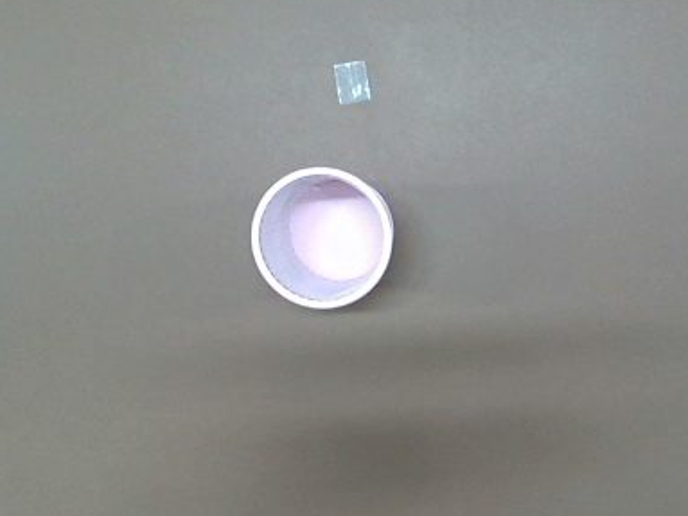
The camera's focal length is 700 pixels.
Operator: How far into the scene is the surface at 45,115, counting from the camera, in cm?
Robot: Looks like 55cm.
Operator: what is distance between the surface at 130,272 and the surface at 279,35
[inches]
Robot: My estimate is 8in.
